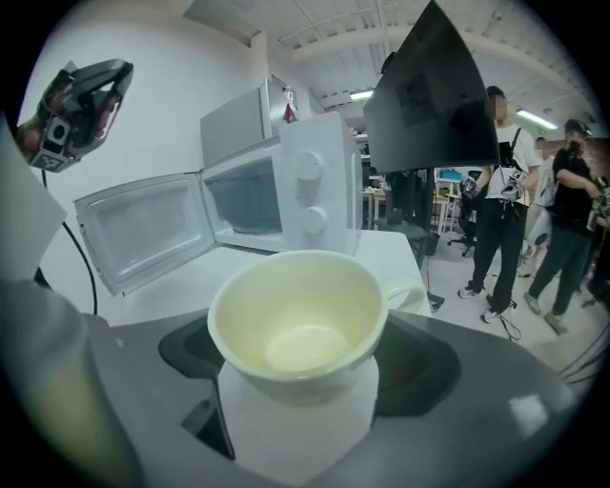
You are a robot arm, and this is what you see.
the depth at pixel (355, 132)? Looking through the camera, pixel (355, 132) is about 234 cm away.
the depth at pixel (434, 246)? Looking through the camera, pixel (434, 246) is about 149 cm away.
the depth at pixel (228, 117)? Looking through the camera, pixel (228, 117) is about 63 cm away.
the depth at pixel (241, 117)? Looking through the camera, pixel (241, 117) is about 61 cm away.
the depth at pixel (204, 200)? Looking through the camera, pixel (204, 200) is about 39 cm away.
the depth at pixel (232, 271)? Looking through the camera, pixel (232, 271) is about 29 cm away.
